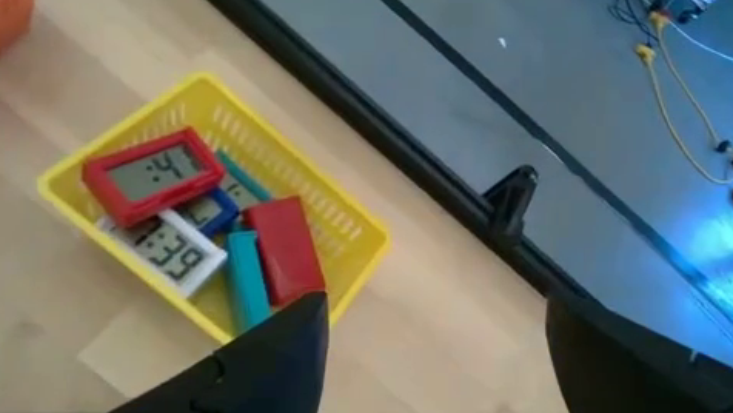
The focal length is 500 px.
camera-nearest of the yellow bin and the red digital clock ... The red digital clock.
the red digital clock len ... 6.2 cm.
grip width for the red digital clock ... 3.6 cm.
